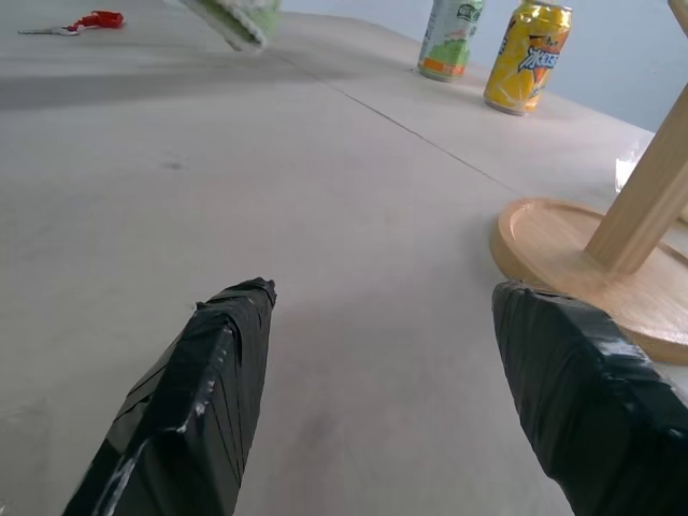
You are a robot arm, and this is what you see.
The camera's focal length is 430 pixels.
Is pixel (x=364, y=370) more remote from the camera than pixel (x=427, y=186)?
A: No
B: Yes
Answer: A: No
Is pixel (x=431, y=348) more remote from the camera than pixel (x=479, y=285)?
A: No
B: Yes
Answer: A: No
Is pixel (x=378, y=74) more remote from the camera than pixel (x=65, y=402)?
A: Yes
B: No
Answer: A: Yes
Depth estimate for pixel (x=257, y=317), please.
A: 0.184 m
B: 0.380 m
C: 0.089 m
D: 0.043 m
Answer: C: 0.089 m
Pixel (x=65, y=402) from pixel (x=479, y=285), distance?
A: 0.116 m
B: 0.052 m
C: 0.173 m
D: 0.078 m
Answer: C: 0.173 m
